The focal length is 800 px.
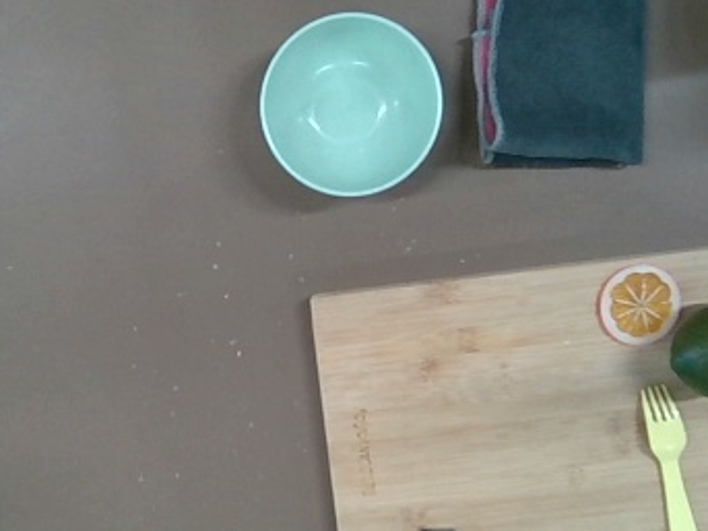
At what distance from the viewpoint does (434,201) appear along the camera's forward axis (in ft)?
1.964

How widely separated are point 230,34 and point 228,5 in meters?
0.021

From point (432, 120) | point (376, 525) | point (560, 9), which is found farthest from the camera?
point (376, 525)

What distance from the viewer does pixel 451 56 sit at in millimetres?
586

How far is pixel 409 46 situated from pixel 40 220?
0.972 feet

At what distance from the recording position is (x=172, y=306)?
1.946ft

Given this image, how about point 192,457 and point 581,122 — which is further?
point 192,457

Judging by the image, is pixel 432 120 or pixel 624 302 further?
pixel 624 302

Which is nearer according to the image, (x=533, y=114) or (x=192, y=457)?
(x=533, y=114)

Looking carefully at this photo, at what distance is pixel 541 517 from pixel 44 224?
434 mm

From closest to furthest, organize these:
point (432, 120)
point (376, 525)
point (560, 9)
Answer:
point (432, 120), point (560, 9), point (376, 525)

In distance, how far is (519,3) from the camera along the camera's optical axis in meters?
0.569

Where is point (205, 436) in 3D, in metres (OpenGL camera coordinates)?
(-0.115, -0.132, -0.608)

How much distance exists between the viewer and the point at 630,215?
0.612 m

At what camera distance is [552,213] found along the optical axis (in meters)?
0.607

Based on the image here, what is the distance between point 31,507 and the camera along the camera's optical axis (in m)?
0.604

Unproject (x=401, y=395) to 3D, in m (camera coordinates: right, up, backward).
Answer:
(0.033, -0.096, -0.601)

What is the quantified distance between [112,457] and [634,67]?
1.564 feet

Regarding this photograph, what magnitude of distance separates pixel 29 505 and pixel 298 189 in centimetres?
32.7

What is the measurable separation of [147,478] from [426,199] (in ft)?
0.990

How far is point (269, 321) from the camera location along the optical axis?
60.0 centimetres

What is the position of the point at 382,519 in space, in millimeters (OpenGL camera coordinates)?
(20, -192, -613)

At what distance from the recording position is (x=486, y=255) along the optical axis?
607 millimetres
